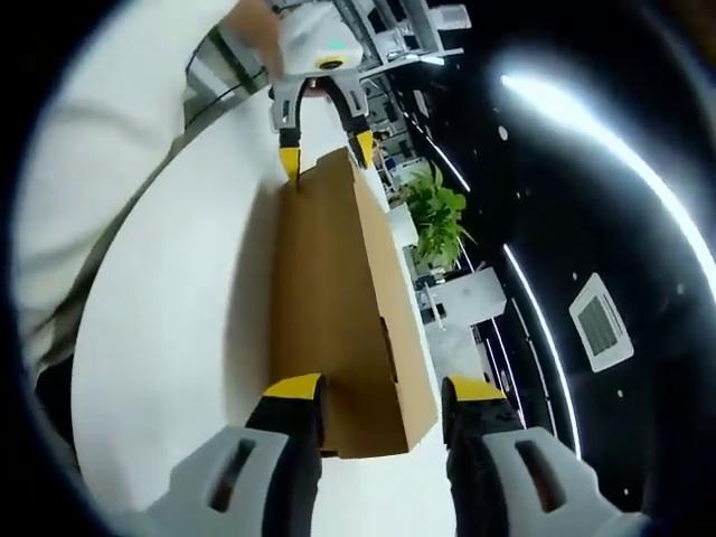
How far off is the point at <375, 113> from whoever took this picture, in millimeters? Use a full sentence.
The point at <375, 113> lies at roughly 4934 mm from the camera.
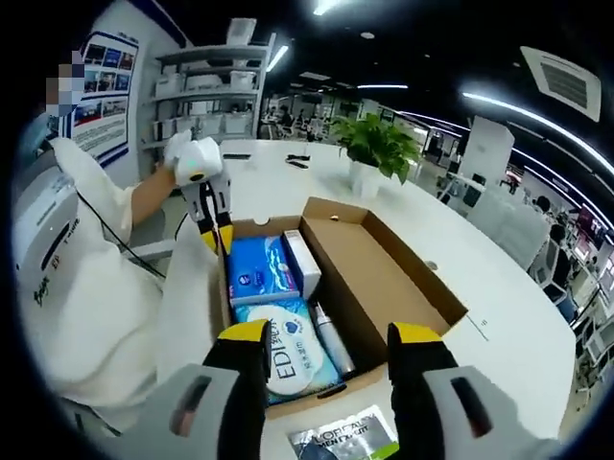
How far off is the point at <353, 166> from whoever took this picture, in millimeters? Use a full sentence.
The point at <353, 166> lies at roughly 782 mm from the camera.
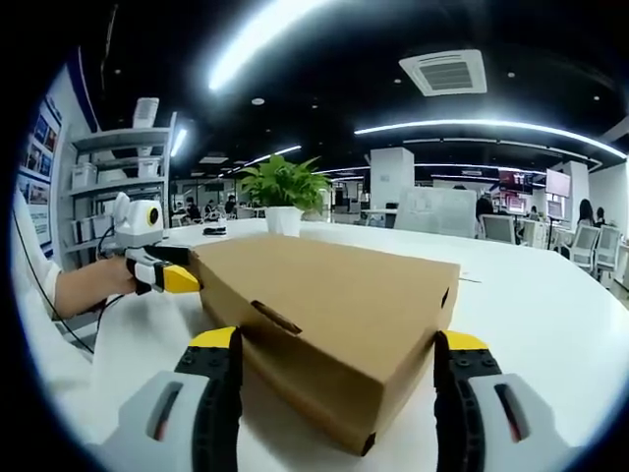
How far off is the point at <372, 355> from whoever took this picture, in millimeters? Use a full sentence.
The point at <372, 355> lies at roughly 69 mm from the camera.
